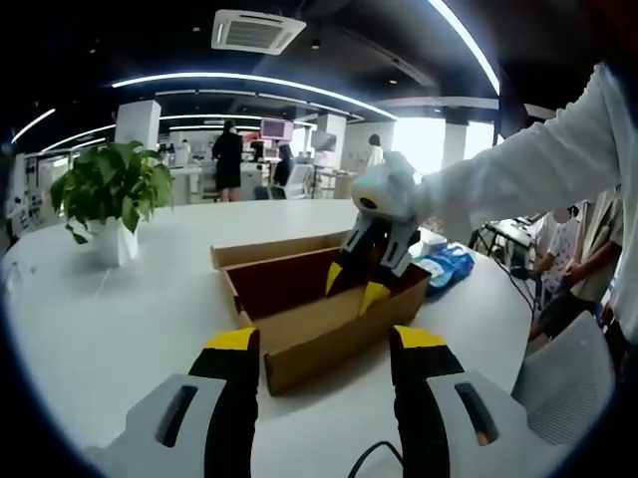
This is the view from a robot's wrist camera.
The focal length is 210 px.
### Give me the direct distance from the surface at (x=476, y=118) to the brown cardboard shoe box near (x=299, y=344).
5271 mm

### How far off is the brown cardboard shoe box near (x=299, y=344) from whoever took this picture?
169 mm

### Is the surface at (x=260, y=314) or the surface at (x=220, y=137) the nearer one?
the surface at (x=260, y=314)

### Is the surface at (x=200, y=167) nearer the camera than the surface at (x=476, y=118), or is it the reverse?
the surface at (x=200, y=167)

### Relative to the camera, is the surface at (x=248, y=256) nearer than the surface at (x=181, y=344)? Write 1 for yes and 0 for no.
0

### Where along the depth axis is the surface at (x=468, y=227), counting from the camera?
249 mm

